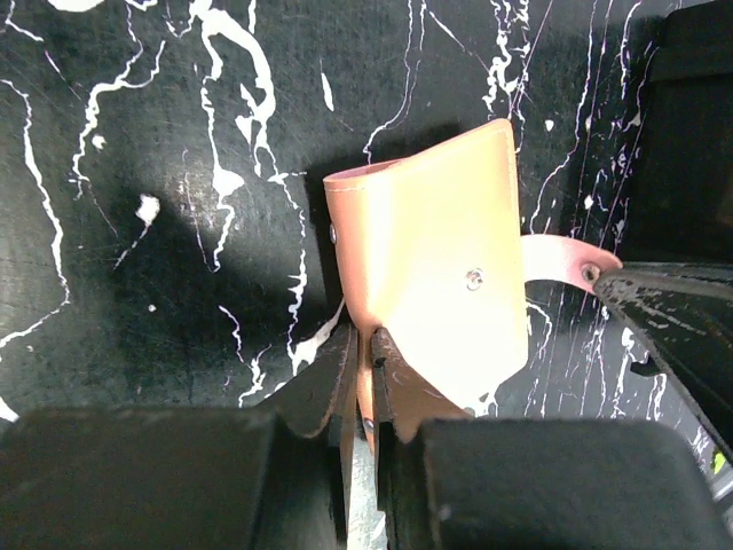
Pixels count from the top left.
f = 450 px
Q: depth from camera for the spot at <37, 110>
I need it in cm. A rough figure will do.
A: Depth: 10cm.
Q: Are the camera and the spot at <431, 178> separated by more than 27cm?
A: nope
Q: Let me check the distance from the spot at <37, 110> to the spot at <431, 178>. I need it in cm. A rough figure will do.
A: Around 10cm, point to point.
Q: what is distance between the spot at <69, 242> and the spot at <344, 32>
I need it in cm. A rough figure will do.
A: I get 9cm.
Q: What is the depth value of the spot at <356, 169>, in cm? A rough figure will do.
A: Estimated at 13cm.
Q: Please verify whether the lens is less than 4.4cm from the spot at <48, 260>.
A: nope
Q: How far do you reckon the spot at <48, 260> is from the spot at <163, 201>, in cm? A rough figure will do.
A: approx 3cm
